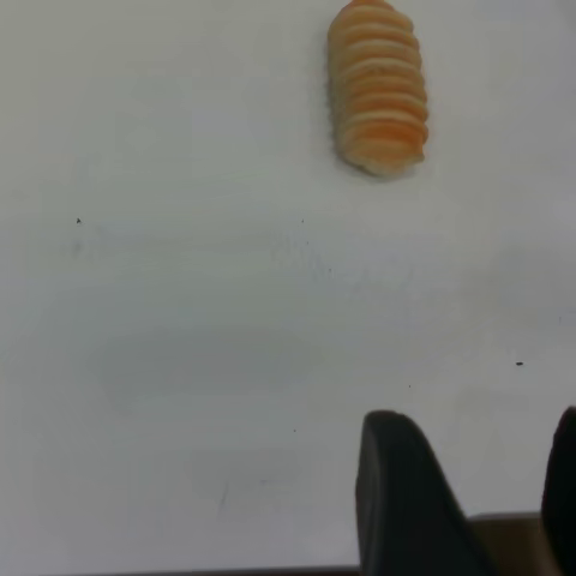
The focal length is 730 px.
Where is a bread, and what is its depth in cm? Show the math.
Location: (377, 87)
Edge pixels: (328, 94), (424, 82)
Apparent size = √((424 − 328)² + (94 − 82)²) = 97 px
Actual size ≈ 6.7 cm
Depth = focal length × actual size ÷ apparent size = 730 × 6.7 ÷ 97 = 50.4 cm
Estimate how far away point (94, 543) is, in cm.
41.5
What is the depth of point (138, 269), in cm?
49.1
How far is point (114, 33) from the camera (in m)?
0.584
